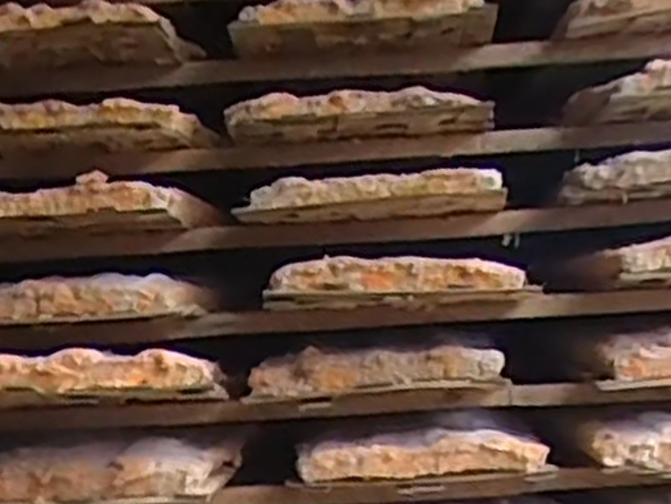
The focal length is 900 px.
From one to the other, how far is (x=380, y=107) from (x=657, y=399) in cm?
36.2

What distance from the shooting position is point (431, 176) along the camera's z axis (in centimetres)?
76.8

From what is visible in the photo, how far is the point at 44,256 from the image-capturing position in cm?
85.2

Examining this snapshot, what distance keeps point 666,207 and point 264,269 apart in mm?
375

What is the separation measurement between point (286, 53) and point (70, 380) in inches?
14.08

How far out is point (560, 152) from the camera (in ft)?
2.84

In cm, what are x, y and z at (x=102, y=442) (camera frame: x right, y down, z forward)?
(-21.7, 17.7, 83.9)

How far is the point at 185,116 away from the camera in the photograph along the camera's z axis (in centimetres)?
81.7

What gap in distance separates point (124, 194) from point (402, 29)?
11.56 inches

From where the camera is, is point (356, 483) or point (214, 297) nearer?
point (356, 483)

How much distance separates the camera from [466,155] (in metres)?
0.87

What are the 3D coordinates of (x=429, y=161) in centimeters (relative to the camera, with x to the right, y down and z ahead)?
(8.9, -8.6, 86.0)

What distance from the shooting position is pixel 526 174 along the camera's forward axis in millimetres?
904

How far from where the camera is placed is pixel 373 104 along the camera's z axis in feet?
2.61

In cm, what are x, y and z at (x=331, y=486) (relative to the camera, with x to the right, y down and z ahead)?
(-0.3, 20.2, 78.0)

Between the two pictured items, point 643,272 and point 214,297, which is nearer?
point 643,272

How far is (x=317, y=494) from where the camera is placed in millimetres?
792

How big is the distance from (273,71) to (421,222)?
20.8cm

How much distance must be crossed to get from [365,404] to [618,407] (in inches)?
9.12

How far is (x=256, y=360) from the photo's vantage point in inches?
33.86
